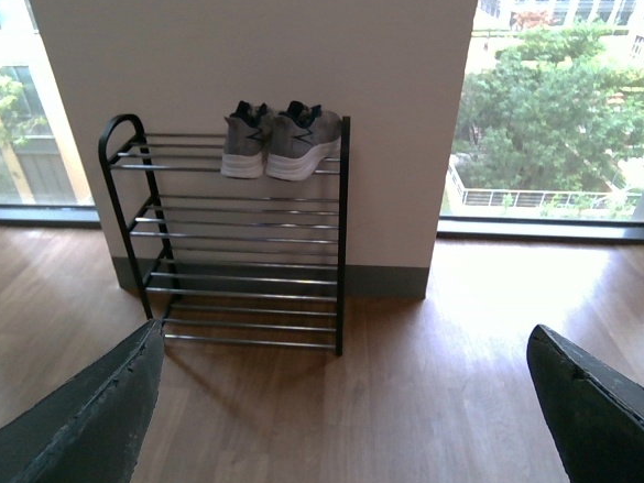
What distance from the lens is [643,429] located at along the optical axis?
0.07 metres

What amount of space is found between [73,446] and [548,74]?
1.46m

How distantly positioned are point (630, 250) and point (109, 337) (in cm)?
165.9

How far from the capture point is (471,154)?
1.41m

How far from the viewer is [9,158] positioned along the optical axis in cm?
155.0

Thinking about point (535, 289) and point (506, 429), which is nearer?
point (506, 429)

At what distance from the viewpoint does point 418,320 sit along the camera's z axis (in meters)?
1.18

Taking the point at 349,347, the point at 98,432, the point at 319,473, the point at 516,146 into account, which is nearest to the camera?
the point at 98,432

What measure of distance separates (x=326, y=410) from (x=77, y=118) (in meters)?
0.84

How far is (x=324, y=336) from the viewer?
1.12 metres

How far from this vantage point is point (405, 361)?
41.87 inches

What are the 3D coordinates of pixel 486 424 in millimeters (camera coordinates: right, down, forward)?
(345, 385, 929)

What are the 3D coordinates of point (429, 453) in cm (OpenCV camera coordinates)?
(21.3, 42.0, 87.0)

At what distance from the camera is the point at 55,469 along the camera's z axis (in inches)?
2.46

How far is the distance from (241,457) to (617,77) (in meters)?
1.38

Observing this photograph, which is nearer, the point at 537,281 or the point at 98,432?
the point at 98,432

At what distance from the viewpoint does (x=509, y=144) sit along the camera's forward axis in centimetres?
138.3

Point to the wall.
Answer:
[287,34]
